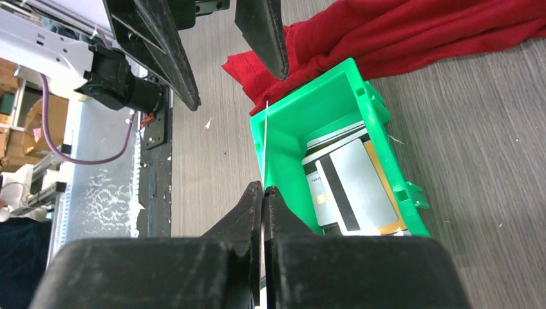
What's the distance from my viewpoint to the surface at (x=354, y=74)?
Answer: 23.2 cm
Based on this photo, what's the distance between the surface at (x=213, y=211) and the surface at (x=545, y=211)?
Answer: 36.1 cm
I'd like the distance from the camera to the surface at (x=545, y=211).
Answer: 20.5 cm
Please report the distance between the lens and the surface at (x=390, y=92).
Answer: 29.1 cm
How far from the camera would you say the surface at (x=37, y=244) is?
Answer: 94.9 cm
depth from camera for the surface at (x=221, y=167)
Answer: 42.5 cm
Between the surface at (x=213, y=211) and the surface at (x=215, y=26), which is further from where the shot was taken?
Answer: the surface at (x=215, y=26)
